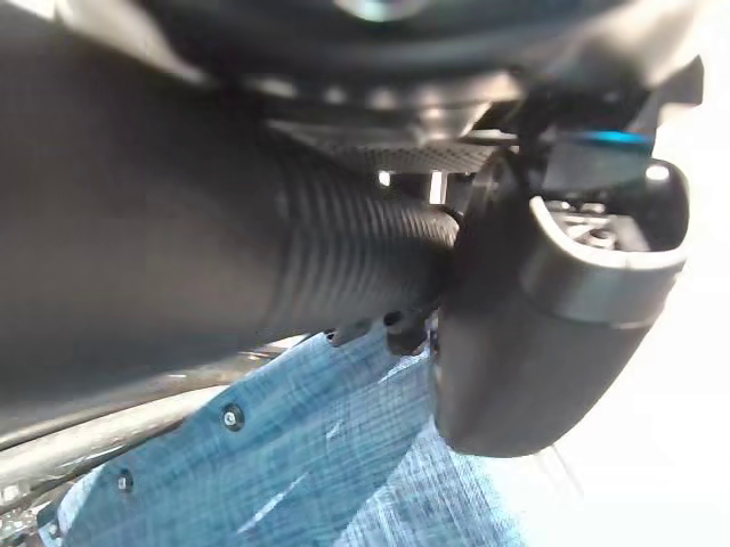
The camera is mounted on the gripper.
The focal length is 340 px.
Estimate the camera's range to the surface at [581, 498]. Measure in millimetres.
142
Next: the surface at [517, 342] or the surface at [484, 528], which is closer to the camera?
surface at [517, 342]
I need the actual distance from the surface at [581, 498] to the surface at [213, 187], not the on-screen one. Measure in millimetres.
175
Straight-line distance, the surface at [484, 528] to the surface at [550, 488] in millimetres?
31
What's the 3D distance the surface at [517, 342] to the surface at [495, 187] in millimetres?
28
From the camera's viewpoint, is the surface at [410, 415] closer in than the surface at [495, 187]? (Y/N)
N.
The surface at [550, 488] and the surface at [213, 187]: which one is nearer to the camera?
surface at [213, 187]
